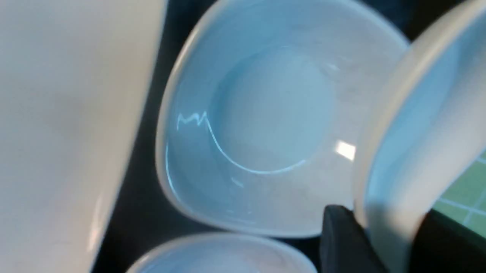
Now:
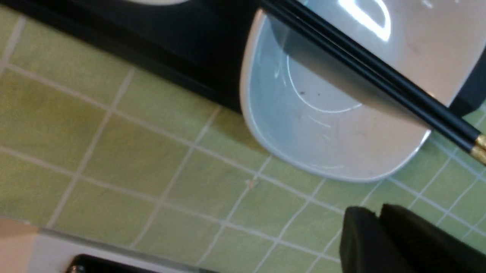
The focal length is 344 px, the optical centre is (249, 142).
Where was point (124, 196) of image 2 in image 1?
out of view
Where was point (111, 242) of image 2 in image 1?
out of view
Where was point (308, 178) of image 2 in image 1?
out of view
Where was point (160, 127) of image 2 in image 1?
out of view
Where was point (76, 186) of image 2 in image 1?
out of view
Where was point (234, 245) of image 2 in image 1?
out of view
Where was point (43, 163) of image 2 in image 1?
out of view
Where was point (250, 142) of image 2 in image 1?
out of view
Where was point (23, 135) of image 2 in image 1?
out of view
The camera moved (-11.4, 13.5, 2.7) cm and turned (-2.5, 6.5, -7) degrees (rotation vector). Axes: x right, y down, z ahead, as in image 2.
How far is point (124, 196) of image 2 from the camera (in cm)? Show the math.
Same point in image 1: out of view, so can't triangulate
Depth ~ 19.3 cm
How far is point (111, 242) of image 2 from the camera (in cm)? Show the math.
Same point in image 1: out of view, so can't triangulate
Depth ~ 20.3 cm
